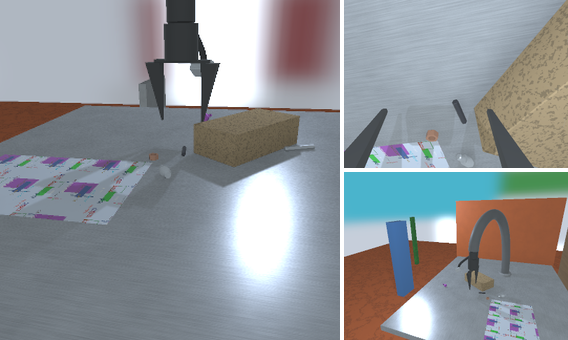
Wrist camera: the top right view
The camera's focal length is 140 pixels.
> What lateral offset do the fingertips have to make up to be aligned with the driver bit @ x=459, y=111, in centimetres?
Right 2.4 cm
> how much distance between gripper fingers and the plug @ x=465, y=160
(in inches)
6.6 in
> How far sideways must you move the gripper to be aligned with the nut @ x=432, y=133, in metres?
Left 0.012 m
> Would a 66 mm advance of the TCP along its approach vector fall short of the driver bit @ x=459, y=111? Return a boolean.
False
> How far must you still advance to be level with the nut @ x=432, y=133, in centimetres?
4.0 cm
